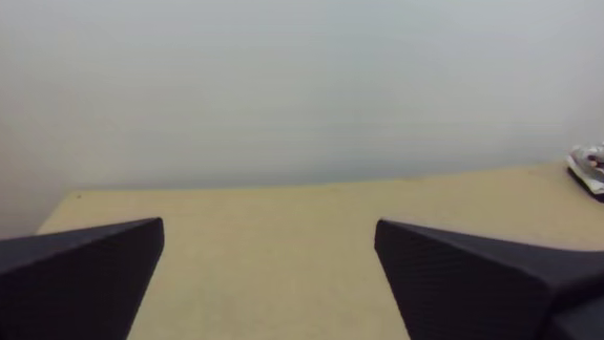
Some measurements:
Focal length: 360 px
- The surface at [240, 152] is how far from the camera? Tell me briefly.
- The depth is 60.5 centimeters.
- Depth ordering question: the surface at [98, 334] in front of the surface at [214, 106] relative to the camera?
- Yes
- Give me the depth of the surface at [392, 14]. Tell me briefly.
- The surface at [392, 14] sits about 59.7 centimeters away.
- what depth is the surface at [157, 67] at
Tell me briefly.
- Looks like 52.3 centimeters.
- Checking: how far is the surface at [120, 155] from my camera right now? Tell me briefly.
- Maybe 54.9 centimeters.
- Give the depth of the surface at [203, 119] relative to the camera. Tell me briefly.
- Around 57.0 centimeters.
